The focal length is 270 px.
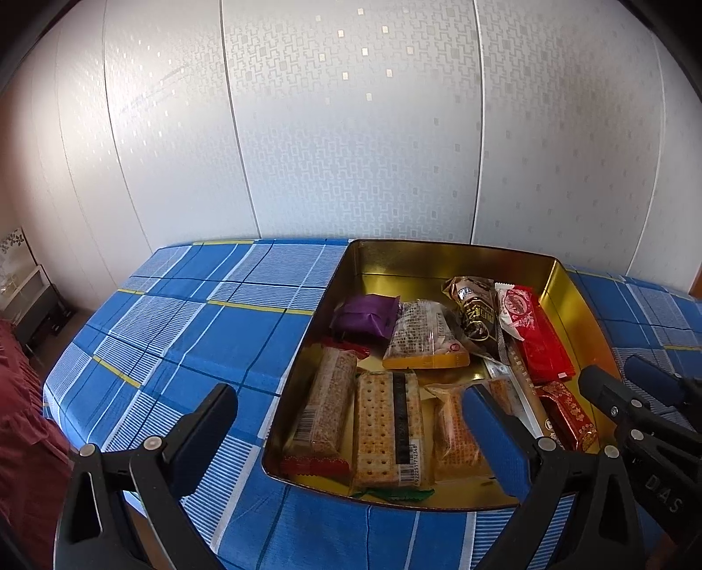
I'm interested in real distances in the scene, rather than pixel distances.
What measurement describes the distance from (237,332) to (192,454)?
0.244 metres

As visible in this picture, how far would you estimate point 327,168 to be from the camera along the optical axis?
0.388m

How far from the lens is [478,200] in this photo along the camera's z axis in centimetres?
36.6

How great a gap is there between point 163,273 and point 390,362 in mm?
456

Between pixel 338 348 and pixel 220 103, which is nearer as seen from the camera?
pixel 338 348

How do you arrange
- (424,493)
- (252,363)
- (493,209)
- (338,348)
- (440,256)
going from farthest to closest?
(493,209)
(440,256)
(252,363)
(338,348)
(424,493)

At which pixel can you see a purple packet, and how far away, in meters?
(364, 316), 0.248 meters

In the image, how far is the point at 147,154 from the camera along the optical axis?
398 millimetres

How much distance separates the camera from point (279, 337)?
28.3 centimetres

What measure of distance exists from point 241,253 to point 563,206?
561mm

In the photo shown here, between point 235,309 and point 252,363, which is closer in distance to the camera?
point 252,363

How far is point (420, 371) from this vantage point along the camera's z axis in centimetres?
23.5

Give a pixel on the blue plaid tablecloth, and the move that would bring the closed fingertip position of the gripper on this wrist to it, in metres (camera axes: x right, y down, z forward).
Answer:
(184, 333), offset (-0.211, 0.001, 0.167)

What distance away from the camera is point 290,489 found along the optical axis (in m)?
0.160

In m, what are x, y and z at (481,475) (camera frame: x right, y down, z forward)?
(0.093, 0.120, 0.144)

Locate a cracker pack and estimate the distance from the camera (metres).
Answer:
(388,429), 0.172 metres

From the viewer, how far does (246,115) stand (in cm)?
34.0

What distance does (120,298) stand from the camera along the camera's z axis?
383 millimetres

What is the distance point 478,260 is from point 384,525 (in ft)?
0.977

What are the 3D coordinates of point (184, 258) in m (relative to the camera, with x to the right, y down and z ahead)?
(-0.328, -0.093, 0.460)
